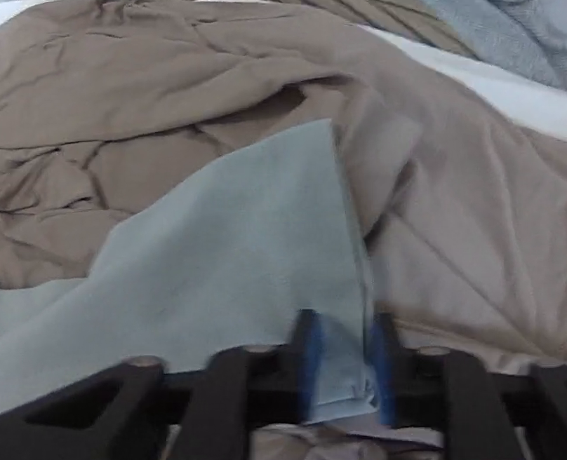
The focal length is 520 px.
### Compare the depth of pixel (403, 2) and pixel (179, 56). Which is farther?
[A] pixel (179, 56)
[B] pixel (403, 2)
[B]

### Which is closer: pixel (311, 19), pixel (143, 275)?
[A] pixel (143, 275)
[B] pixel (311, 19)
[A]

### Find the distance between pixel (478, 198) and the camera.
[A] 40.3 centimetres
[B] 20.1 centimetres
[B]

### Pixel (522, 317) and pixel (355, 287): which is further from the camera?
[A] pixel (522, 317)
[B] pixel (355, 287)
[A]

